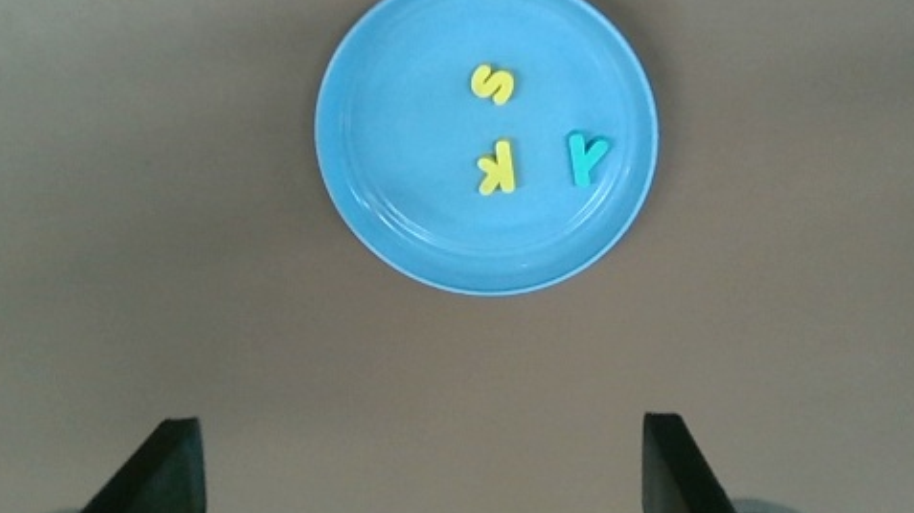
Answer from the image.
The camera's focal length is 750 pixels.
**Question:** how much further does the gripper need to advance to be level with the blue plate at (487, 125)
Give it in millimeters. Just the number.
**Answer:** 289

**Question:** Move the end effector until it points at the blue plate — how far in each direction, sideways and vertical? Give it in millimeters. Just the number. Positive means right and up.
**Answer:** (18, 51)

